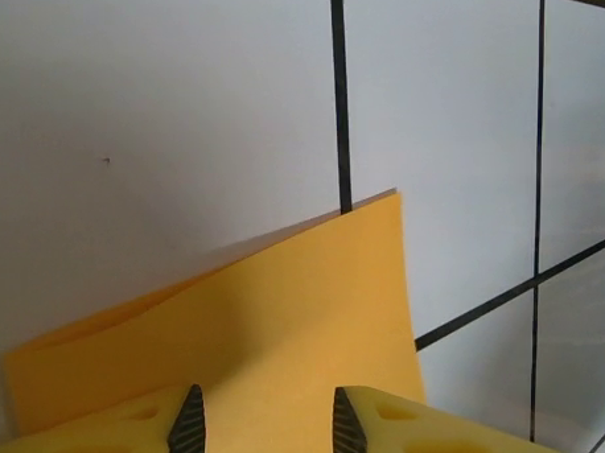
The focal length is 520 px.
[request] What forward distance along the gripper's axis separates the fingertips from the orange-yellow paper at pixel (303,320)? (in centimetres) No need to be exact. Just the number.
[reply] 2
